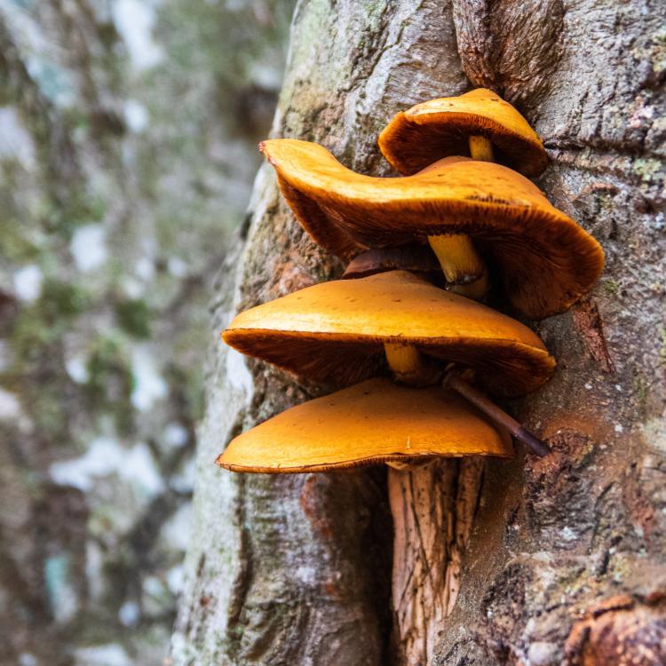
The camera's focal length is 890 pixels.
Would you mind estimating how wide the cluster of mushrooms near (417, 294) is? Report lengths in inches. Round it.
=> Around 5 in, I'd say.
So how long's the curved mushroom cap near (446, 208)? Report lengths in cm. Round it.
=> 10 cm end to end.
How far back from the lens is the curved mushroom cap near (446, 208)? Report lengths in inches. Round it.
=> About 9 in from the camera.
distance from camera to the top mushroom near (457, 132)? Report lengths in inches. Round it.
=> The camera is 11 in from the top mushroom near (457, 132).
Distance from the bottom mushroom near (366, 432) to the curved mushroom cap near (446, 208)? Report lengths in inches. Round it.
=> Best guess: 3 in.
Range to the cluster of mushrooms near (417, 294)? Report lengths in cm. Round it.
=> Roughly 25 cm from the viewpoint.
